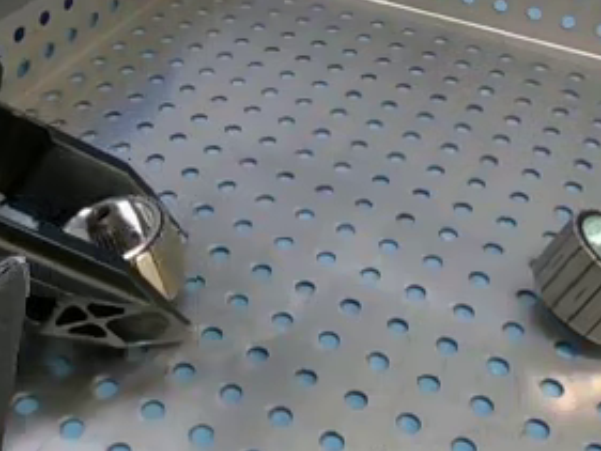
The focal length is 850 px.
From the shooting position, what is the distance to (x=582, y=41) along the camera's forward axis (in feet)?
1.202

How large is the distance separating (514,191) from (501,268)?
4.0 centimetres

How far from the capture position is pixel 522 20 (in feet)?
1.223

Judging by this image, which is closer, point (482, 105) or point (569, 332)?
point (569, 332)

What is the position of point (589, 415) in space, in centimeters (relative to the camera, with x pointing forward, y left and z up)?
(23.0, -7.6, -5.0)

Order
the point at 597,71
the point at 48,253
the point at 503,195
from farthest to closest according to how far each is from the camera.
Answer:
the point at 597,71 → the point at 503,195 → the point at 48,253

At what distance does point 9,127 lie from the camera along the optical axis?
23.2cm

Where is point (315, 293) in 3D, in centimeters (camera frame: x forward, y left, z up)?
(25.5, -0.4, -2.1)

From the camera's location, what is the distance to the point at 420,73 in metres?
0.353

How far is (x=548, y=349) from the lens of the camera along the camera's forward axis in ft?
0.806

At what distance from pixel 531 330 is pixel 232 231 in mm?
96

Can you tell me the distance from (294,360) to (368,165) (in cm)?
9.3

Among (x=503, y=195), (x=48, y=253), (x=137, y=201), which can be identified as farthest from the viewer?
(x=503, y=195)

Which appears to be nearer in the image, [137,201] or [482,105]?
[137,201]

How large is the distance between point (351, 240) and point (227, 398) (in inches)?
2.83

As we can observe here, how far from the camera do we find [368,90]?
33.9 cm

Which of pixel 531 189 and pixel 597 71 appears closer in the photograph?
pixel 531 189

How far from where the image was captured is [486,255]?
272mm

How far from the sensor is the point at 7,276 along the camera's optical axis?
0.091 meters

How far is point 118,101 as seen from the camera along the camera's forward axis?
321 millimetres

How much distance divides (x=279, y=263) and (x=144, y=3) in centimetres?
17.0

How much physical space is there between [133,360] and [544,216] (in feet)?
0.476

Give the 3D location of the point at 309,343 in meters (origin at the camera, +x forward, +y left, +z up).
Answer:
(0.241, -0.002, -0.033)
